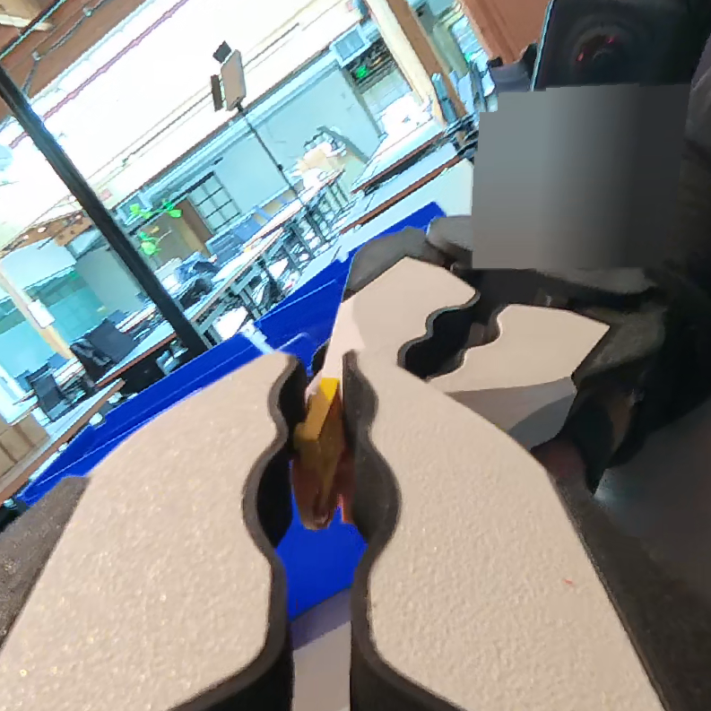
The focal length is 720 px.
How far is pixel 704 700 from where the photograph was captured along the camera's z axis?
0.07m

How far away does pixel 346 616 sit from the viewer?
0.38m

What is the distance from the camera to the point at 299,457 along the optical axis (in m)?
0.12

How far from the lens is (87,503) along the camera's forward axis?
0.09m

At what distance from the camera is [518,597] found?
0.08m
